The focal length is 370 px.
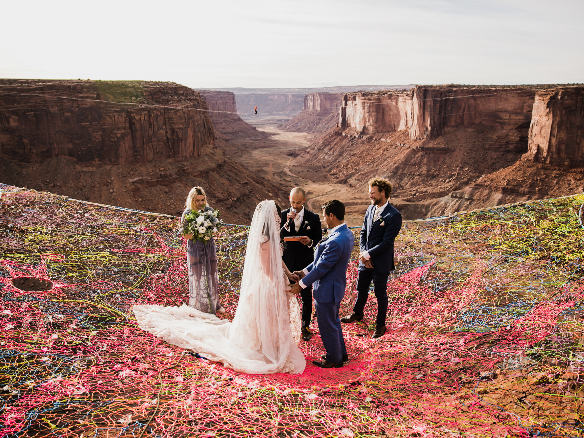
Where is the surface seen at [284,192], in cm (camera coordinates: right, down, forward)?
(-58, -209, 2889)

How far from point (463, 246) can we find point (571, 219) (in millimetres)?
2346

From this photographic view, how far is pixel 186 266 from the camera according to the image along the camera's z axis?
821 centimetres

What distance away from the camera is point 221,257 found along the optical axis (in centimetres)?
906

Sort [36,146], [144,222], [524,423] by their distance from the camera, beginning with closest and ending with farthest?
1. [524,423]
2. [144,222]
3. [36,146]

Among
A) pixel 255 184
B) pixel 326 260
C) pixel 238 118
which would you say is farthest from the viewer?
pixel 238 118

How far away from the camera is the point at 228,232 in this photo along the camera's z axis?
10064mm

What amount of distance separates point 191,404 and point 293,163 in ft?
145

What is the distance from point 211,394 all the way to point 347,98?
1864 inches

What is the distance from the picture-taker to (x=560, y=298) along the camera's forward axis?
5.48 m

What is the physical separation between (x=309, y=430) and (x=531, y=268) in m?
5.81

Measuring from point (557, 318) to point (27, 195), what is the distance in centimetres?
1182

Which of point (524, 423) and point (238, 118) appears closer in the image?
point (524, 423)

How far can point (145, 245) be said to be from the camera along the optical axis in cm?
866

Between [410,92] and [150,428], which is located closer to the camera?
[150,428]

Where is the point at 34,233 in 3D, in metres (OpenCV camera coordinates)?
(-5.71, 0.32, 8.34)

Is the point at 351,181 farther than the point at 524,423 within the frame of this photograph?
Yes

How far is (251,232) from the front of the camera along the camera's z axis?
4.83 m

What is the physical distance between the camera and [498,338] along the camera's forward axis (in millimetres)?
4978

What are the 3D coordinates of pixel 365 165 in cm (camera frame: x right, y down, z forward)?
(723, -526, 3643)

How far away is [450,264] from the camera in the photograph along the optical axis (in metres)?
8.09

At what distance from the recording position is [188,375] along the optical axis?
4.27m

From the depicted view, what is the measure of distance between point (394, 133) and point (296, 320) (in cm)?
3585
